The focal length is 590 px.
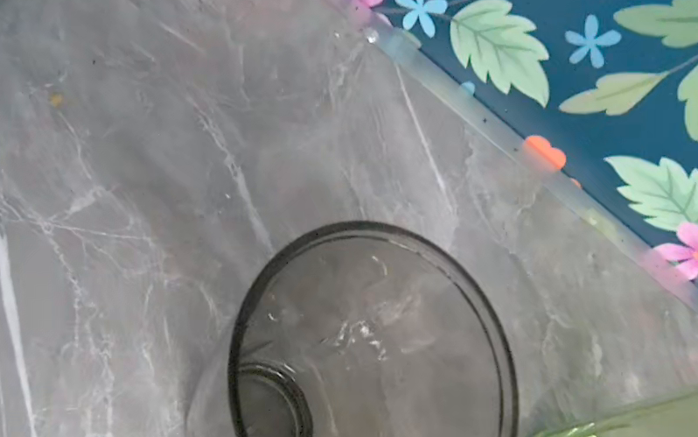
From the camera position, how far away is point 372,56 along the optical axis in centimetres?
38.5

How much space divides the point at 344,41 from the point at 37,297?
0.227m

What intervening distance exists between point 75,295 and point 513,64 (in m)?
0.299

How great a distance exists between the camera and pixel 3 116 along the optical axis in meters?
0.276

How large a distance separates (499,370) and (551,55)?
268mm

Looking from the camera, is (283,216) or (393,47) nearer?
(283,216)

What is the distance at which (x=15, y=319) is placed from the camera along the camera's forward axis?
0.243 m

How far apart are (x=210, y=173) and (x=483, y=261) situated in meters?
0.169

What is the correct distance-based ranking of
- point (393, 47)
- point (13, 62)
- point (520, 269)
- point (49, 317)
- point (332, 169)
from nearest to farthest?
point (49, 317) → point (13, 62) → point (332, 169) → point (520, 269) → point (393, 47)

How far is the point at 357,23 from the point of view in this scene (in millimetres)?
396

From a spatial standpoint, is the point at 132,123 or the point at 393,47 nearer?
the point at 132,123

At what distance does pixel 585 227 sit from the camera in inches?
16.20

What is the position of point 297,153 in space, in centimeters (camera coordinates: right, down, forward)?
(-3.1, -3.1, 33.7)

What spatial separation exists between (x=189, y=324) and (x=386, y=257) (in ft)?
0.446

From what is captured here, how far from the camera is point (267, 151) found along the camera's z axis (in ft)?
1.079

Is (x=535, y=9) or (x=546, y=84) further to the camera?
(x=546, y=84)

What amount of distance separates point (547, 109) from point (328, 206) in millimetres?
176

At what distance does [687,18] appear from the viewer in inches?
13.78

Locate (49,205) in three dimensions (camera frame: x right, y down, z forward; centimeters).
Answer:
(-14.1, -0.5, 26.8)

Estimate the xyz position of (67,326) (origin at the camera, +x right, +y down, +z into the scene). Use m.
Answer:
(-0.127, 0.045, 0.251)

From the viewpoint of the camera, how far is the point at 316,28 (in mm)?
375

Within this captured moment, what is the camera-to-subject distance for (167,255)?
0.283 meters

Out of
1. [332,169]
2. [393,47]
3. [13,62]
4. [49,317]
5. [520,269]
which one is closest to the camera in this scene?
[49,317]
